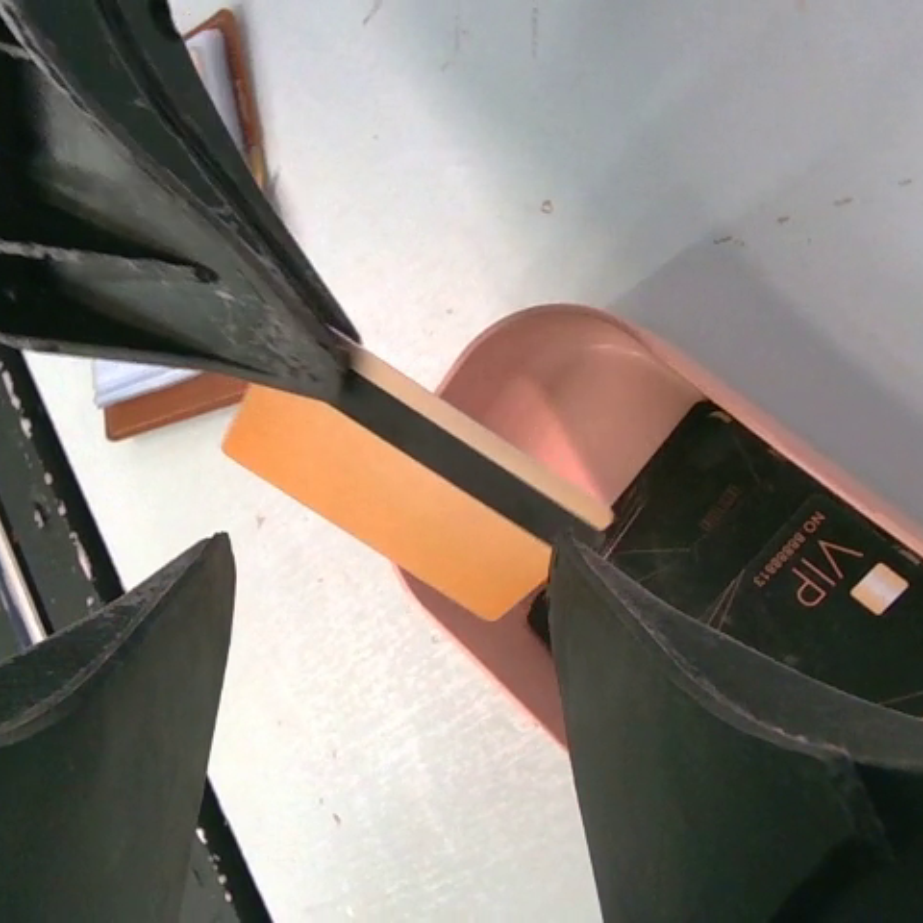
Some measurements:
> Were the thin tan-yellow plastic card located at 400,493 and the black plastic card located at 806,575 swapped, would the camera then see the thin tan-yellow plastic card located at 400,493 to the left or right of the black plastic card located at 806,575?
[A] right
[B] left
A
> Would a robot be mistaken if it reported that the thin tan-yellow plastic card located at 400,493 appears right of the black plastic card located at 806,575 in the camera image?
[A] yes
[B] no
A
